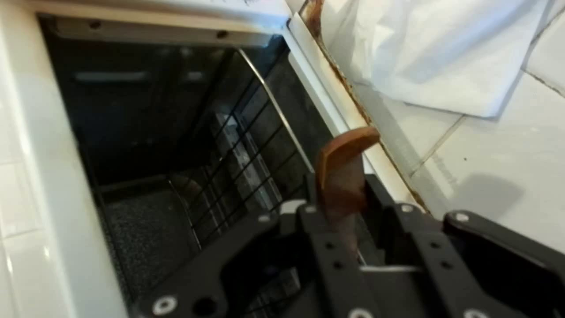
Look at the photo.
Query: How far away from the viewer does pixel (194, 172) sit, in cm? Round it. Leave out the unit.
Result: 35
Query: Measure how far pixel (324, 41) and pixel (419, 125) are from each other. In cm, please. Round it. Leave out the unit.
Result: 9
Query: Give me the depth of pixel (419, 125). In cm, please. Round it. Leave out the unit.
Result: 22
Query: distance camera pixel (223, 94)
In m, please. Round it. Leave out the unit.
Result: 0.27
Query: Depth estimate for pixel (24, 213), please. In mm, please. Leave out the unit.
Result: 111
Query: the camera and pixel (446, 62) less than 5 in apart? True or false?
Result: false
